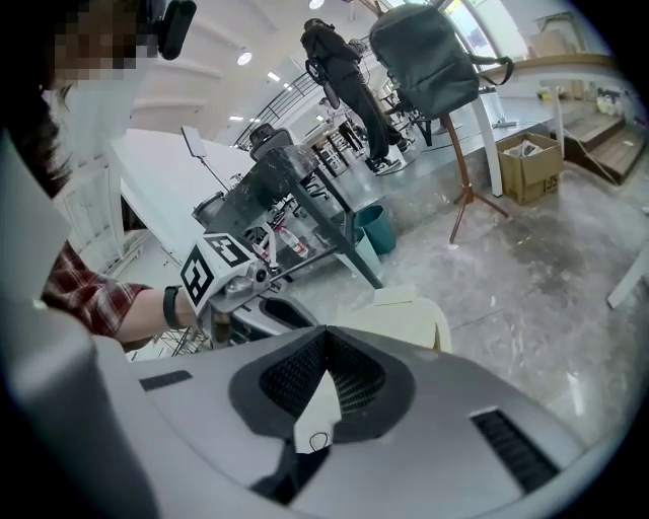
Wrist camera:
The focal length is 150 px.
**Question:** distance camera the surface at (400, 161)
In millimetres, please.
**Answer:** 1261 millimetres

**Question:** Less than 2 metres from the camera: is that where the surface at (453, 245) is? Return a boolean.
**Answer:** true

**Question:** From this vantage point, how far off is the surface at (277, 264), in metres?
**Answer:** 1.056 metres

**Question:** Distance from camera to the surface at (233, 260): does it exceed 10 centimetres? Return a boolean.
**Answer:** true

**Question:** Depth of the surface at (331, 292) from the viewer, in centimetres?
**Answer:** 114.1 centimetres

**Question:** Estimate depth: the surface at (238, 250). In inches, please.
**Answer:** 7.7 inches

